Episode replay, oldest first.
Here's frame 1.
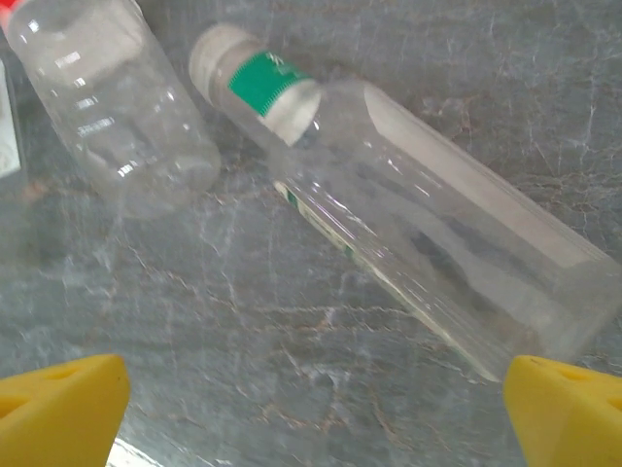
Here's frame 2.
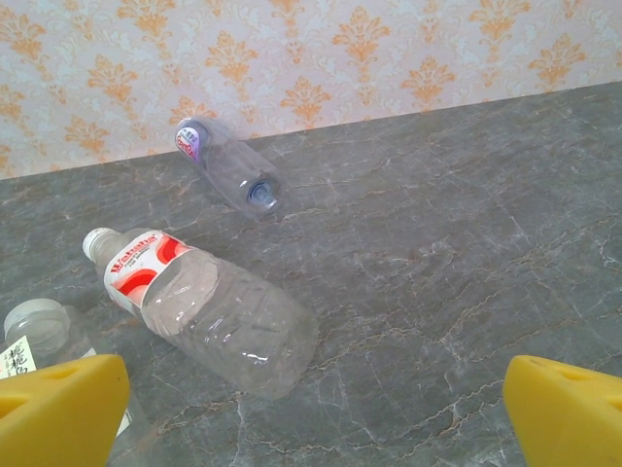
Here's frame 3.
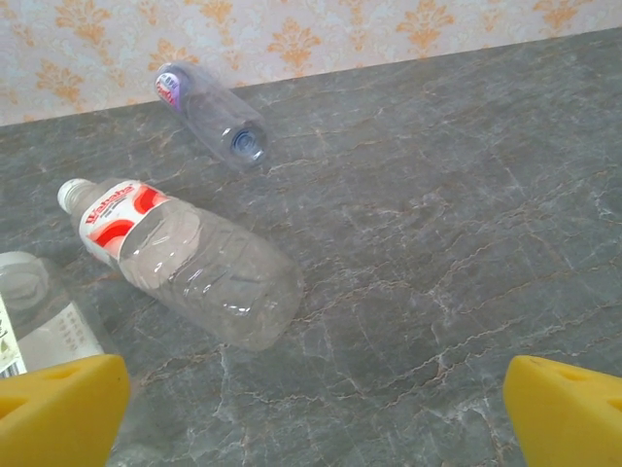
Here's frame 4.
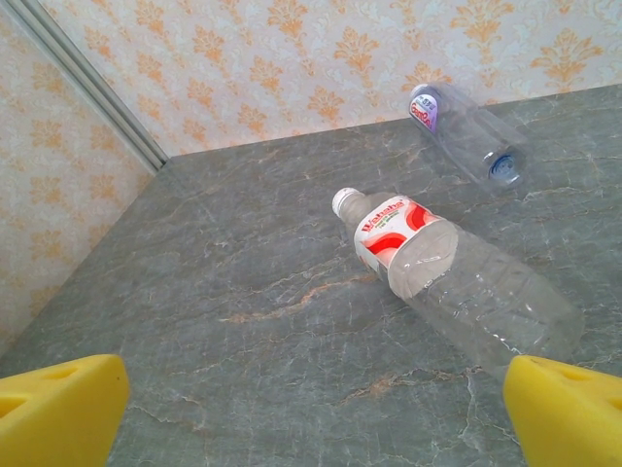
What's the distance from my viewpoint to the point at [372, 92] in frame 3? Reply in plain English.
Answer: It's roughly 40.4 cm from the lens.
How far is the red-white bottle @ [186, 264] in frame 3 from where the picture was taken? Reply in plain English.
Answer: It's about 22.9 cm away.
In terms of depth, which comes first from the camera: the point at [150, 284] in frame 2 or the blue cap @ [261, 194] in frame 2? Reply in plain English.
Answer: The point at [150, 284] in frame 2.
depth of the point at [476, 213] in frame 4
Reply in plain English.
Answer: Its depth is about 34.1 cm.
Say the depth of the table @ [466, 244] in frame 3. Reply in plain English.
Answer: Approximately 27.3 cm.
